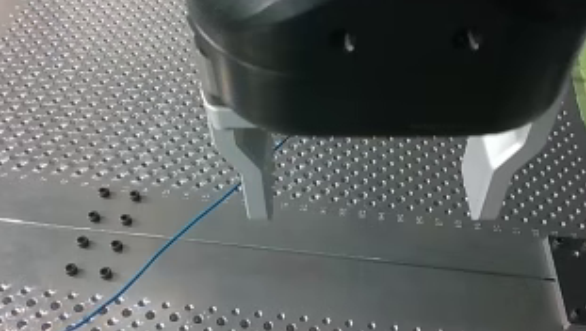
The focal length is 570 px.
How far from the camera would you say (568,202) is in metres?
0.60

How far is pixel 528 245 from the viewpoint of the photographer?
562mm

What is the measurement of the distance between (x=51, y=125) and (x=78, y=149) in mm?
50

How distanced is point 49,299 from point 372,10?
1.584 ft

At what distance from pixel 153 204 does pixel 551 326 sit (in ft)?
1.29

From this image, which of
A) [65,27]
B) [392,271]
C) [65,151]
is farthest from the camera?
[65,27]

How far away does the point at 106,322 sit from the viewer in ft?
1.59

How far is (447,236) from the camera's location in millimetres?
565

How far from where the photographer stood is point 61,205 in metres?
0.57

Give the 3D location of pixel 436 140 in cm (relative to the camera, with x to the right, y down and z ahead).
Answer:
(16.7, -3.0, 66.0)

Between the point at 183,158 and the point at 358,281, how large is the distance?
23.0 cm

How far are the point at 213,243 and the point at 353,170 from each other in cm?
17.3

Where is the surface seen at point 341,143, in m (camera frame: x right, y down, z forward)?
(0.056, -0.025, 0.648)

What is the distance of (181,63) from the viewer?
0.73 meters

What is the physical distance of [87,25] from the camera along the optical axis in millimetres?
768

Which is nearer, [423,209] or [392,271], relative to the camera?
[392,271]

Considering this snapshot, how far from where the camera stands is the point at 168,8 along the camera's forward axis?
806 mm

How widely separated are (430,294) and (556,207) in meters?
0.19

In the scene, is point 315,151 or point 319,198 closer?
point 319,198

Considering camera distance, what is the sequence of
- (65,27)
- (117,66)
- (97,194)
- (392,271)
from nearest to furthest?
(392,271), (97,194), (117,66), (65,27)

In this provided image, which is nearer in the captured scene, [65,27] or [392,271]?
[392,271]

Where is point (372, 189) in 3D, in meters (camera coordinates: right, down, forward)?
(0.084, 0.025, 0.603)

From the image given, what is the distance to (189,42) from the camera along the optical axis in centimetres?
75.9
